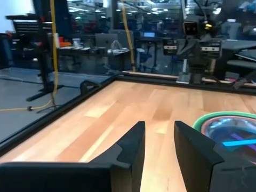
<question>In the approach direction, what's the distance between the fingertips and the translucent blue plate at pixel 242,141, in cm? Round it.</question>
<answer>20 centimeters</answer>
<question>If you want to line up with the translucent blue plate at pixel 242,141, is it a left or a right move?</question>
<answer>Right</answer>
